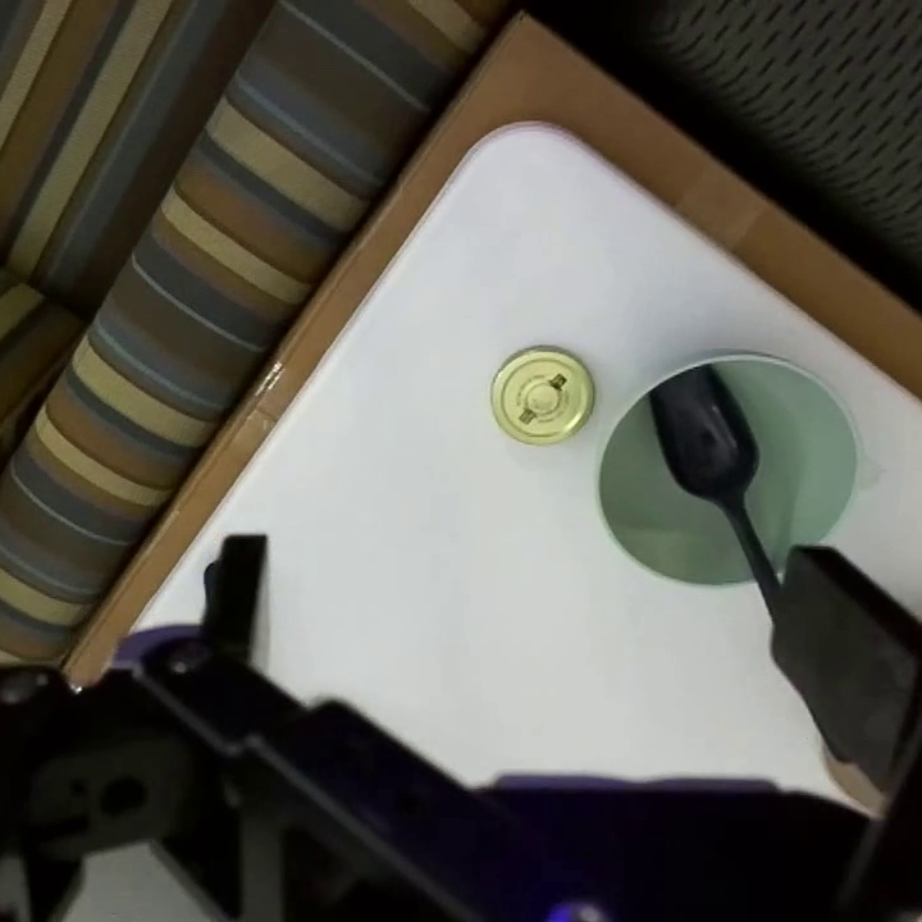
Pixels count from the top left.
camera depth of the spoon:
584mm.
the gold lid camera depth:
621mm.
the gold lid width:
66mm.
